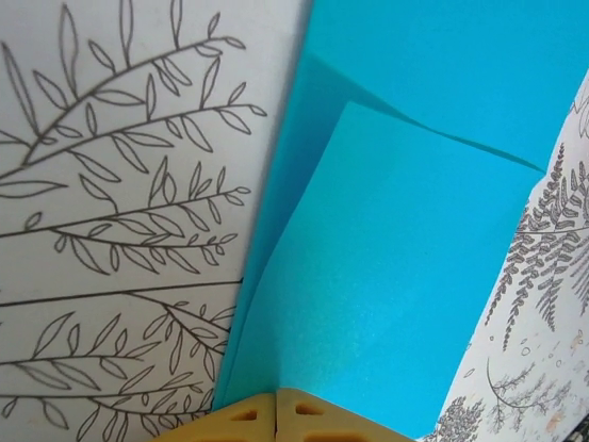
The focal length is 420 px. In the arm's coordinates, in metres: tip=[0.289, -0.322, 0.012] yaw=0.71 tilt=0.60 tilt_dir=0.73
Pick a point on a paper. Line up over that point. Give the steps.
Paper: at (386, 260)
Where the gripper would land: (270, 406)
Offset right in the image ≈ 0.031 m
Offset up in the image ≈ 0.029 m
Image right, in the arm's axes = (cos(yaw), sin(yaw)) = (cos(0.71), sin(0.71)) = (0.758, 0.652)
Image up, in the arm's axes = (-sin(yaw), cos(yaw)) = (-0.652, 0.758)
Move = offset right × image right + offset up × image up = 0.031 × (0.758, 0.652) + 0.029 × (-0.652, 0.758) = (0.005, 0.042) m
Goal = tip + move = (0.289, -0.322) + (0.005, 0.042) = (0.294, -0.280) m
Length of the move = √(0.005² + 0.042²) = 0.042 m
Lined up already (within 0.02 m)? 0.042 ≥ 0.02, so no
